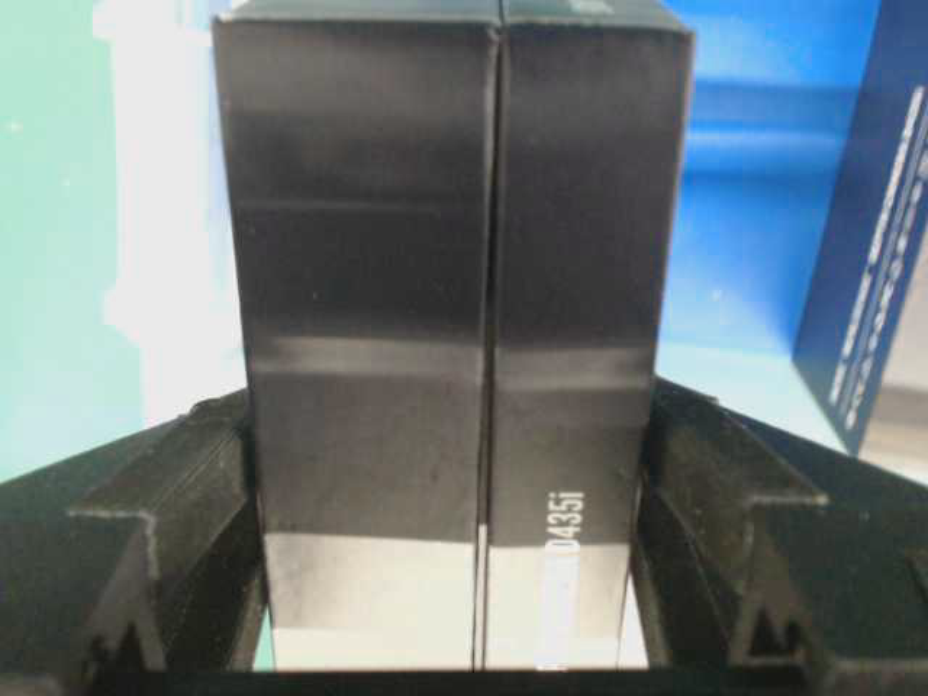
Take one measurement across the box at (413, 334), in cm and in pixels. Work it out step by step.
Physical size ~ 4.9 cm
Endpoints: (244, 334), (656, 334)
Size in pixels = 656 - 244 = 412 px
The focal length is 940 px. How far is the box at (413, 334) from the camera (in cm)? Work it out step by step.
Distance = focal length * physical size / size in pixels = 940 * 4.9 / 412 = 11.2 cm
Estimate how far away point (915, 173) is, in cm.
27.8
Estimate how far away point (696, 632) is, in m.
0.12
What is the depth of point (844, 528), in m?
0.09
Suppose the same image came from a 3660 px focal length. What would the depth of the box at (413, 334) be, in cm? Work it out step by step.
Distance = focal length * physical size / size in pixels = 3660 * 4.9 / 412 = 43.5 cm
